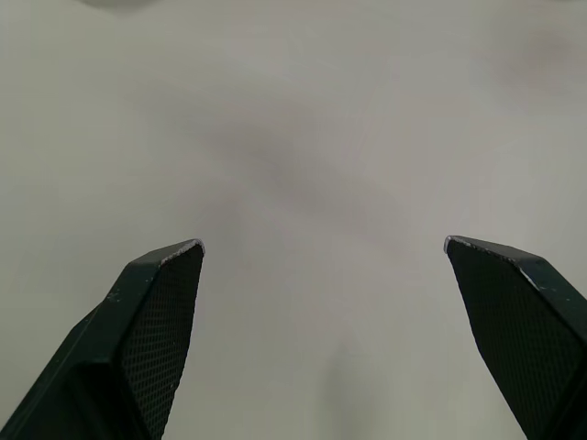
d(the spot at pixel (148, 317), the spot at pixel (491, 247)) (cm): 7.5
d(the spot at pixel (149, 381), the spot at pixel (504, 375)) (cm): 7.1
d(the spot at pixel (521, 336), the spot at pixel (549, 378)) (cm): 0.9
